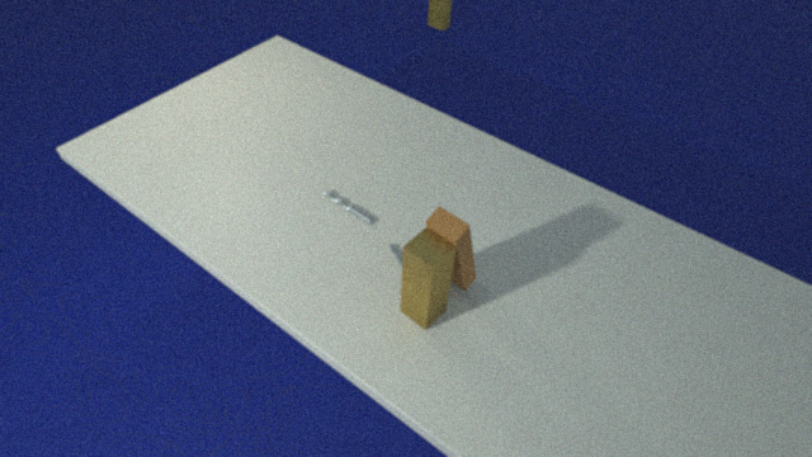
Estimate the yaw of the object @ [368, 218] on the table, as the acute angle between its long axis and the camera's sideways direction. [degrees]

Approx. 39°.

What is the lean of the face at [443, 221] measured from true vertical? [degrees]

Approx. 72°.

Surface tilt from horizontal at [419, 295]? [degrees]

Approx. 90°.

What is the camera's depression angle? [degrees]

Approx. 48°.

